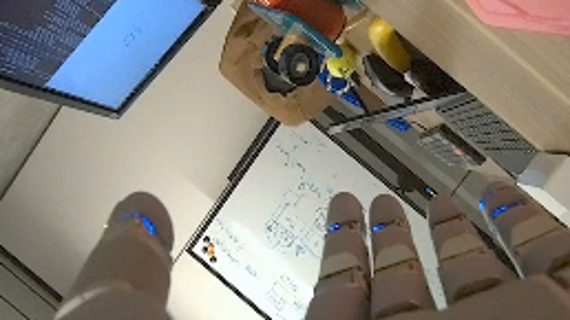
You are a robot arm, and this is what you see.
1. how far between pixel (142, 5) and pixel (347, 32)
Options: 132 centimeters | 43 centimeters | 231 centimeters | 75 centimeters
43 centimeters
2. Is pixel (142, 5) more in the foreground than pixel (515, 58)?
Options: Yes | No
No
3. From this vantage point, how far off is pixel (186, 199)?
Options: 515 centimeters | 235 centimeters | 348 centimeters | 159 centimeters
235 centimeters
